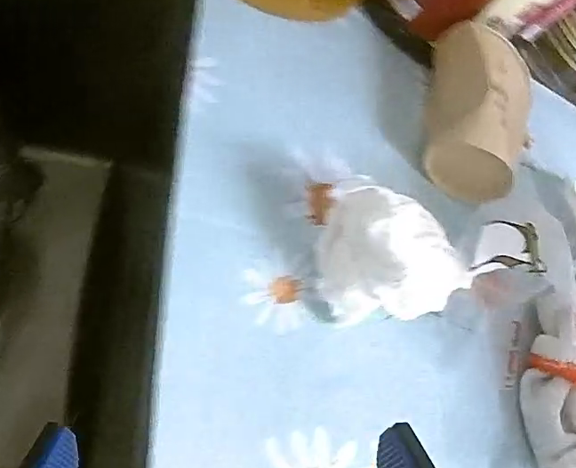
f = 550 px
Work out how far the spot at column 344, row 328 is from the camera's viewpoint.
A) 9.8 centimetres
B) 24.3 centimetres
C) 15.4 centimetres
Answer:
B
Depth reading at the spot at column 324, row 305?
A) 24.3 centimetres
B) 13.2 centimetres
Answer:
A
i need the depth for the spot at column 216, row 39
A) 12.2 centimetres
B) 26.6 centimetres
C) 2.5 centimetres
D) 5.6 centimetres
Answer:
B
17 centimetres — is the spot at column 108, row 186 closer than that to the camera?
A) No
B) Yes
Answer:
A
From where this photo was taken, how far away is the spot at column 574, row 222?
A) 34.7 centimetres
B) 74.1 centimetres
C) 16.2 centimetres
Answer:
A
Estimate the camera's range to the spot at column 7, row 171.
A) 10.9 centimetres
B) 25.5 centimetres
C) 16.6 centimetres
D) 7.1 centimetres
Answer:
B
Please give distance of the spot at column 324, row 305 from the spot at column 190, row 104.
A) 11.0 centimetres
B) 17.7 centimetres
Answer:
A
